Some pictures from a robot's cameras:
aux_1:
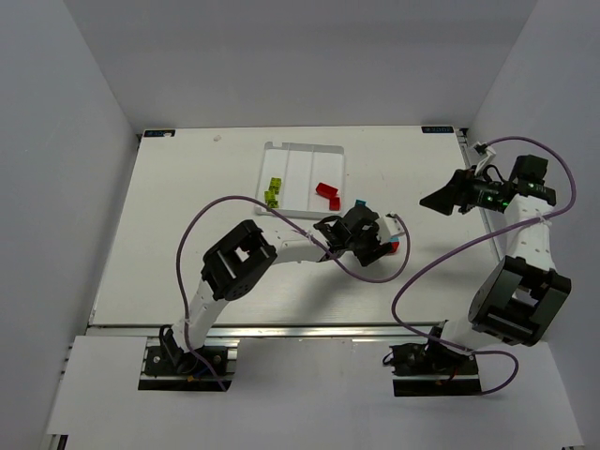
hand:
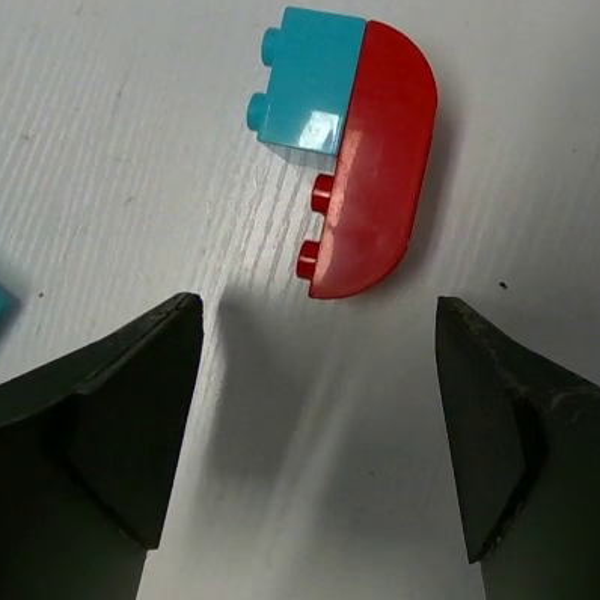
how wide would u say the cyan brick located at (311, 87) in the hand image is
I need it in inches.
It's about 0.8 in across.
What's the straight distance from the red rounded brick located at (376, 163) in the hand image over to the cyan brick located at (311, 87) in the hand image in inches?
About 0.9 in, straight-line.
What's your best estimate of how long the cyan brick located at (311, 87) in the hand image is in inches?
Best guess, 1.2 in.
